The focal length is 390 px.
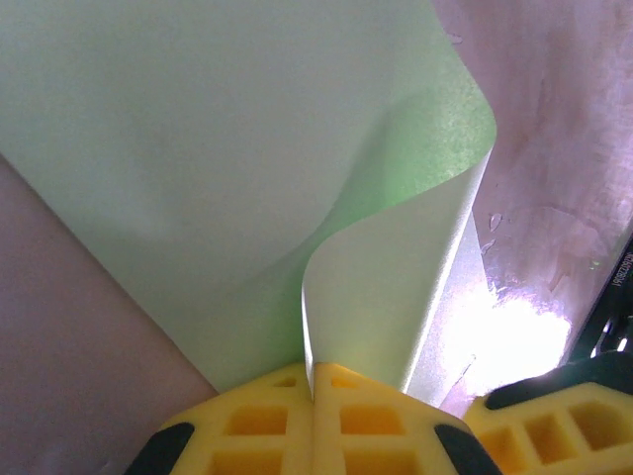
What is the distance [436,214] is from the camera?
115 millimetres

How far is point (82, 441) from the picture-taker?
0.064 meters

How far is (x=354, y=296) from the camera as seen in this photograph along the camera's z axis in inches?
3.82

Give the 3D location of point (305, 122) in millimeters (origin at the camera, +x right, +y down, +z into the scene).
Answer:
(-1, -25, 81)

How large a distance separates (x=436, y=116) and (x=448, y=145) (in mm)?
11

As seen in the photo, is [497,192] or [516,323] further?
[516,323]

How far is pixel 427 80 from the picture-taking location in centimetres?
10.4

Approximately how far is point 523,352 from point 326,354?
0.153m

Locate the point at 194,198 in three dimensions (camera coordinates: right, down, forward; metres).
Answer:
(-0.020, -0.007, 0.069)

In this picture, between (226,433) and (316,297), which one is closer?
(226,433)

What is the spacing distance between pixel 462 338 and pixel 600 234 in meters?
0.180

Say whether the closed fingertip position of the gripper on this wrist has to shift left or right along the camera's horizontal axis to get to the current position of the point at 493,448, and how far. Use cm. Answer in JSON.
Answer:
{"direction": "right", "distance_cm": 4.7}

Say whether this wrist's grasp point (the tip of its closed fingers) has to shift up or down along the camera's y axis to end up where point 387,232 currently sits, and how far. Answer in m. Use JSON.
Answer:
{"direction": "up", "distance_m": 0.037}

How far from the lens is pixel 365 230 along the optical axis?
3.83 inches

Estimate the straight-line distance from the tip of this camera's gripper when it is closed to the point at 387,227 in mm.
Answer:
43

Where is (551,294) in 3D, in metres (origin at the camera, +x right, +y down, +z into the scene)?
(0.133, 0.029, 0.213)

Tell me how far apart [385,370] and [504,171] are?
91 millimetres

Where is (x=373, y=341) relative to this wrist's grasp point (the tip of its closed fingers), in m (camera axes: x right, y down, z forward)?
(0.016, -0.007, 0.010)

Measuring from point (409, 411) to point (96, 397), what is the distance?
0.175 ft

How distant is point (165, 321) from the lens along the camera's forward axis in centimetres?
6.9

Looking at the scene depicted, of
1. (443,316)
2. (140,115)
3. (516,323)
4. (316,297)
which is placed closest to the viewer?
(140,115)

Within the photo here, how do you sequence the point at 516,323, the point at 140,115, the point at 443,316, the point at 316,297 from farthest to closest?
the point at 516,323 → the point at 443,316 → the point at 316,297 → the point at 140,115

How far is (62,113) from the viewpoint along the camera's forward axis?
54 mm

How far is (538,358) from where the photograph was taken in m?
0.219

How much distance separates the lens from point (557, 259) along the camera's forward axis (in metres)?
0.208

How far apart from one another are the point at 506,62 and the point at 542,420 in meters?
0.113

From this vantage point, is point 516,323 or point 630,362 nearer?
point 630,362
